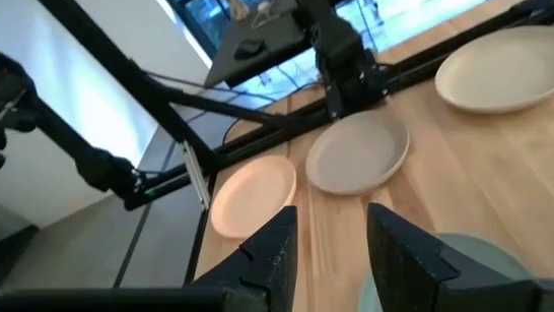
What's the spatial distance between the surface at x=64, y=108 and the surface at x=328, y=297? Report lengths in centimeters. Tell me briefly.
They're about 317.4 centimeters apart.

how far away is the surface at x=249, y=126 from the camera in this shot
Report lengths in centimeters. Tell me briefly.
Roughly 85.8 centimeters.

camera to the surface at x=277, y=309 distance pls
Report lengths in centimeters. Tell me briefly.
About 6.4 centimeters from the camera.

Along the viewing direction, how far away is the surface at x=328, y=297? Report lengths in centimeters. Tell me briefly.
Estimated at 42.0 centimeters.

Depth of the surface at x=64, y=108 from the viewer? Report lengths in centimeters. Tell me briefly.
Around 292.2 centimeters.

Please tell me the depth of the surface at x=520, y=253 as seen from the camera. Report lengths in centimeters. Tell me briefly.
33.3 centimeters or so.

